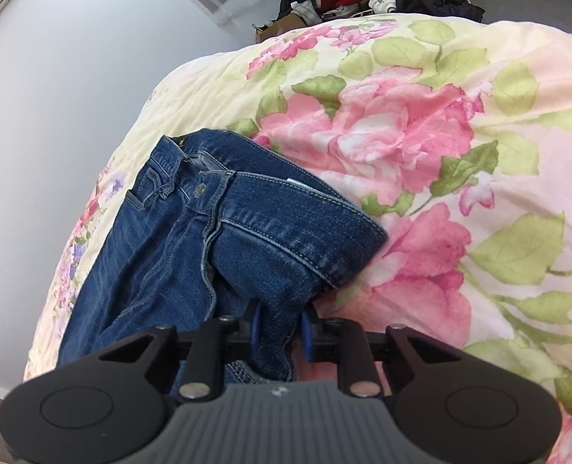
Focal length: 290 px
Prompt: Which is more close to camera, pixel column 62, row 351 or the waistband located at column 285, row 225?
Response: waistband located at column 285, row 225

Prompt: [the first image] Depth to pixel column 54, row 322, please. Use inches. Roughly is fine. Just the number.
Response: 21

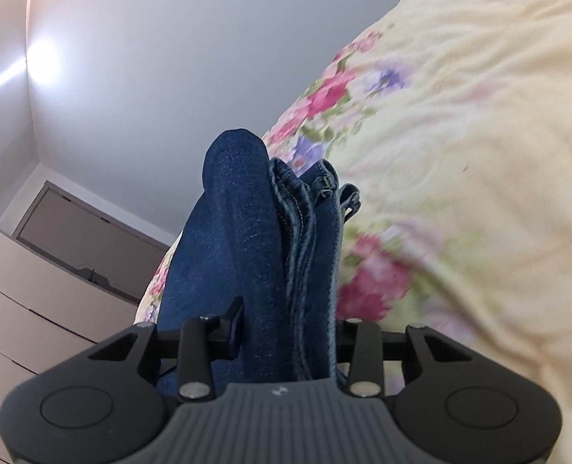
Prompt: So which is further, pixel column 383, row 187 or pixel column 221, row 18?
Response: pixel column 221, row 18

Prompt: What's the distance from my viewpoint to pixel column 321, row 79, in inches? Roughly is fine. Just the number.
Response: 23

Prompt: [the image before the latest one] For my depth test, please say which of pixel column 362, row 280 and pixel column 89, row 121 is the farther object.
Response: pixel column 89, row 121

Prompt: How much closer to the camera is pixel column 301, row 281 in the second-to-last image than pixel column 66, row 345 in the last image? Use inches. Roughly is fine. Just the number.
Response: 56

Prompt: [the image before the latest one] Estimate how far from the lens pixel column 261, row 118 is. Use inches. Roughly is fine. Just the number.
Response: 10

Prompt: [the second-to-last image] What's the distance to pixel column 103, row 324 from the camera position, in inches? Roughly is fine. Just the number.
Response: 11

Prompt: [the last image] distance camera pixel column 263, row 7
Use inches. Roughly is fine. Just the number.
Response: 48

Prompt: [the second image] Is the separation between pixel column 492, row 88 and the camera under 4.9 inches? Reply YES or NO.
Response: NO

